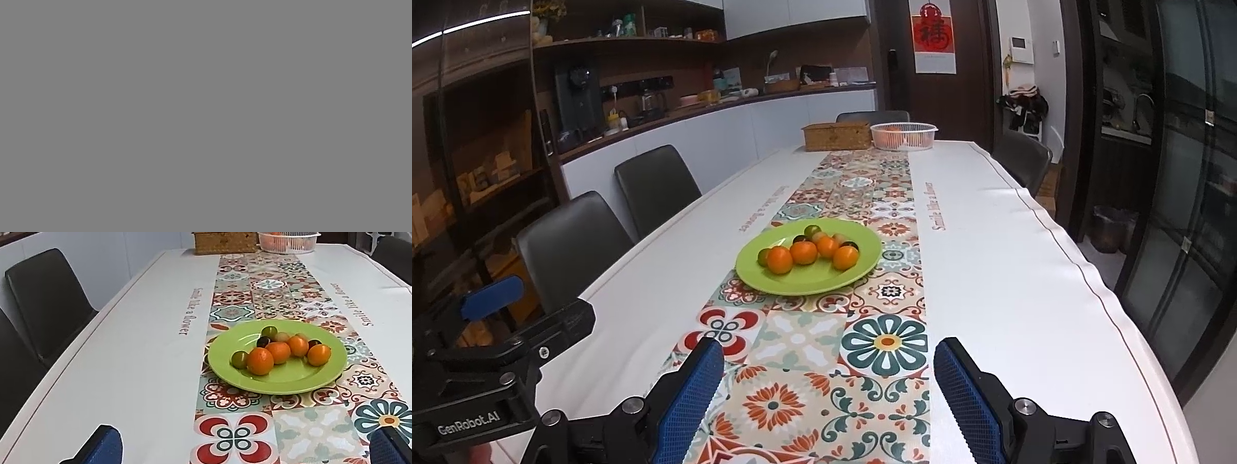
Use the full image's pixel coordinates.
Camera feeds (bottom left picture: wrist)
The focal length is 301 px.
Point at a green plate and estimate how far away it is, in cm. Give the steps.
Position in the image: (277, 375)
Endpoints: (206, 357), (347, 357)
Apparent span = 347 − 206 = 141 px
True span ≈ 22.1 cm
Depth = focal length × true span ÷ apparent span = 301 × 22.1 ÷ 141 = 47.2 cm
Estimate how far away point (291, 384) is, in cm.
40.6
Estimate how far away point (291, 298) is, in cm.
73.6
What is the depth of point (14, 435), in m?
0.329
